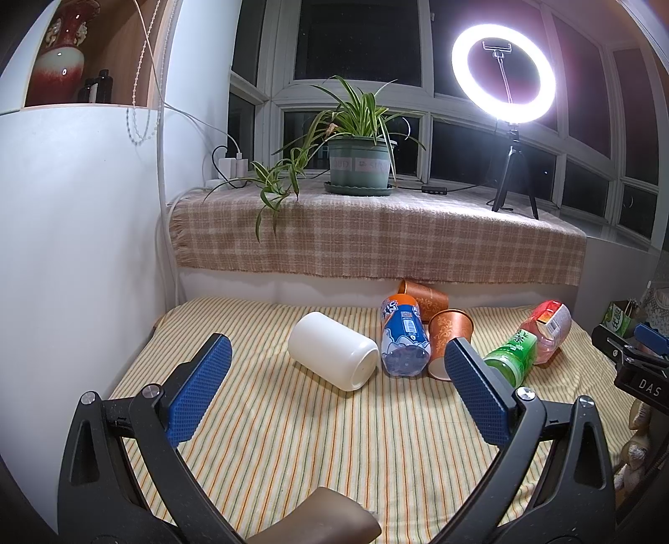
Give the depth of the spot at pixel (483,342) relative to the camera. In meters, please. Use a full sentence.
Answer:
Relative to the camera, the spot at pixel (483,342) sits at a depth of 0.370 m.
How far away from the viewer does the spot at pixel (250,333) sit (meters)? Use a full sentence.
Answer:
From where the picture was taken, the spot at pixel (250,333) is about 0.386 m away.
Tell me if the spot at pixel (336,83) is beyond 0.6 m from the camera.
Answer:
yep
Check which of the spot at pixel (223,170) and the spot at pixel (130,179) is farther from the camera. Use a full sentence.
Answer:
In terms of distance to the camera, between the spot at pixel (223,170) and the spot at pixel (130,179) the larger belongs to the spot at pixel (223,170).
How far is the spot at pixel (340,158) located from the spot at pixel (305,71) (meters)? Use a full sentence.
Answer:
The real-world distance between the spot at pixel (340,158) and the spot at pixel (305,71) is approximately 0.848 m.
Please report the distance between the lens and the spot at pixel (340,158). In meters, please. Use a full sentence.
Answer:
Looking through the camera, the spot at pixel (340,158) is about 0.481 m away.
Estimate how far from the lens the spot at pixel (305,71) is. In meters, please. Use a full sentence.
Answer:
The spot at pixel (305,71) has a depth from the camera of 0.945 m.
